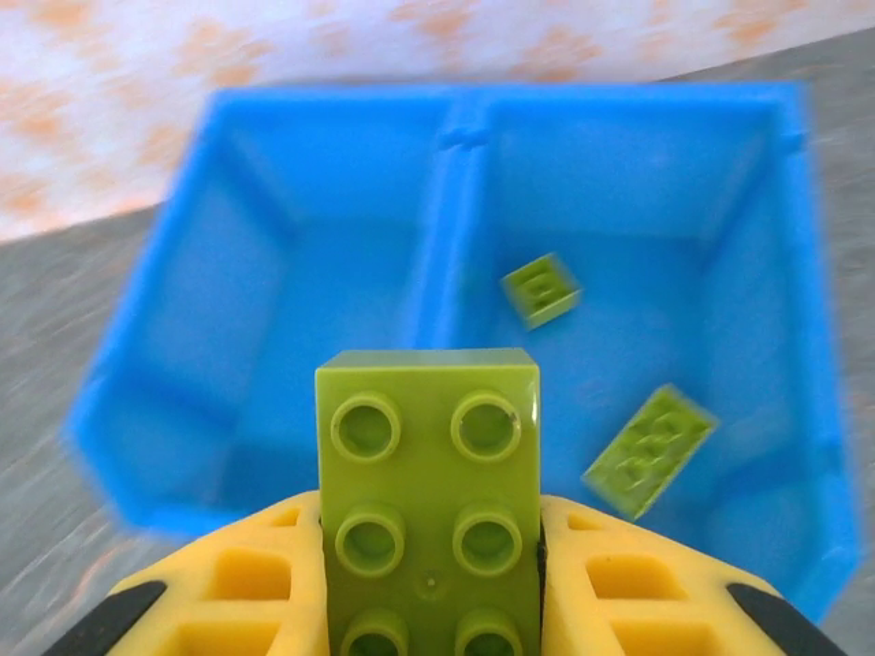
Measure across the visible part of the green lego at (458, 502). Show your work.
Actual size ≈ 3.0 cm
Edges: (320, 507), (540, 500)
Size in the image = √((540 - 320)² + (507 - 500)²) = 220 px
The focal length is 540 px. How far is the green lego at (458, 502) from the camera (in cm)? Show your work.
Depth = focal length × actual size / size in the image = 540 × 3.0 / 220 = 7.4 cm
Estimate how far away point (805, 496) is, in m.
0.182
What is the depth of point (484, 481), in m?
0.073
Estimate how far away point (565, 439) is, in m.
0.300
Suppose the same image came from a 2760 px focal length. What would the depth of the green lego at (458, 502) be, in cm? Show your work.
Depth = focal length × actual size / size in the image = 2760 × 3.0 / 220 = 37.6 cm
